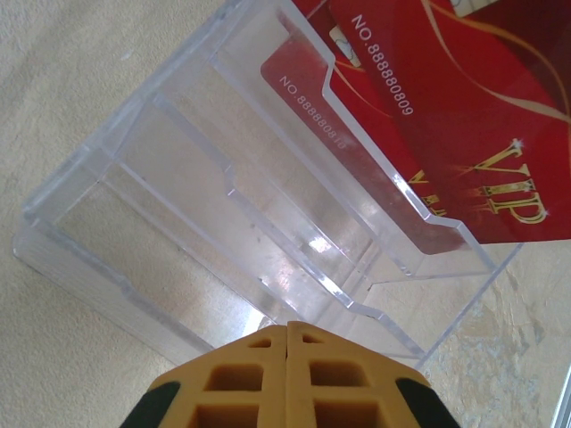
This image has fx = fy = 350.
[INFO] closer to camera (the worktop at x=63, y=80 vs point x=459, y=97): point x=459, y=97
[INFO] real distance point x=213, y=39 to the red credit cards at x=464, y=116 (cm): 8.8
[INFO] depth at the red credit cards at x=464, y=116 (cm): 8.0
[INFO] farther target (point x=386, y=233, point x=219, y=209): point x=386, y=233
